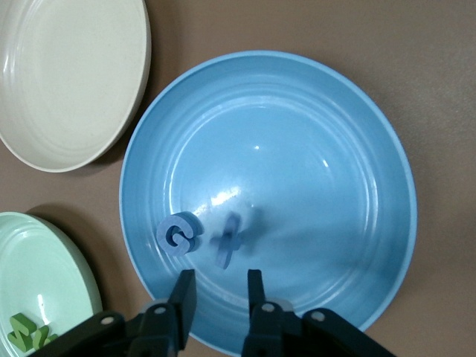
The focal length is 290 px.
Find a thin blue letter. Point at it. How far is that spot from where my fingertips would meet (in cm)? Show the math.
Where the fingertips would meet: at (220, 284), depth ≈ 16.4 cm
Thin blue letter: at (227, 240), depth ≈ 20.6 cm
Forward = object depth - fingertip depth = 20.6 - 16.4 = 4.2 cm
Right of the fingertips ≈ 0.3 cm
Down from the fingertips ≈ -1.6 cm
Distance = √(forward² + right² + down²) = √(4.2² + 0.3² + (-1.6)²) = 4.5 cm
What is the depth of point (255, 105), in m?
0.198
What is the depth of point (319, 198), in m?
0.187
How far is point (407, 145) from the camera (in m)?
0.172
